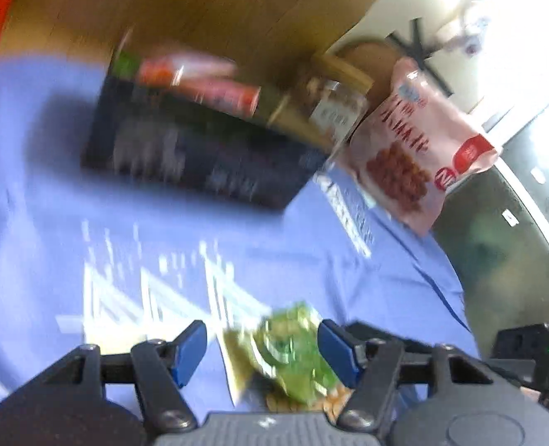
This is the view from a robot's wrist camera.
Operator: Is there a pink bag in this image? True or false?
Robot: true
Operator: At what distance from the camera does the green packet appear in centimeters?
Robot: 17.2 centimeters, roughly.
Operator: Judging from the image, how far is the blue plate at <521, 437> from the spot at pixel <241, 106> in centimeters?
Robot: I don't see the blue plate anywhere in the frame.
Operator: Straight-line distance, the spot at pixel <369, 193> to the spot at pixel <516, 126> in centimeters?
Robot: Approximately 41.4 centimeters.
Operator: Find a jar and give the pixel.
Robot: <325, 106>
